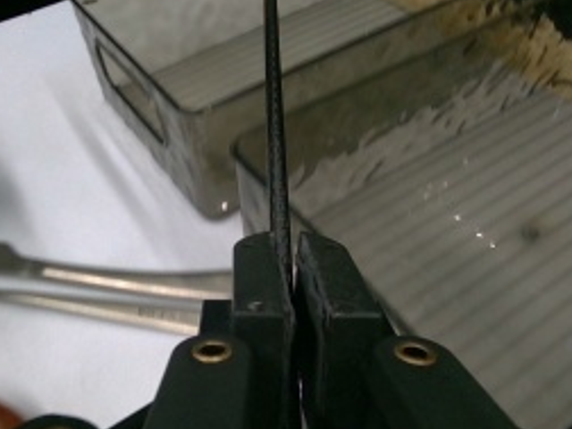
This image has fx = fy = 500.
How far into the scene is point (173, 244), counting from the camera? 0.262 m
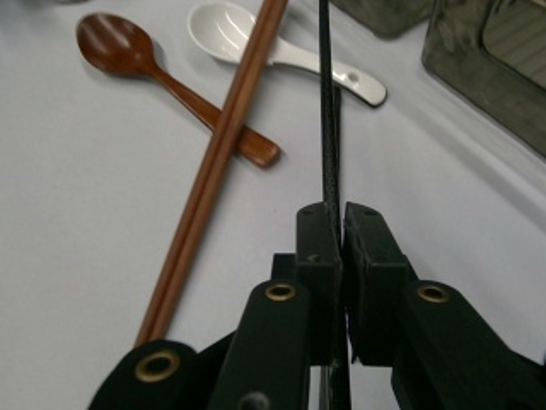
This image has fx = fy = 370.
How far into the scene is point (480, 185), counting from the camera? 0.170 m
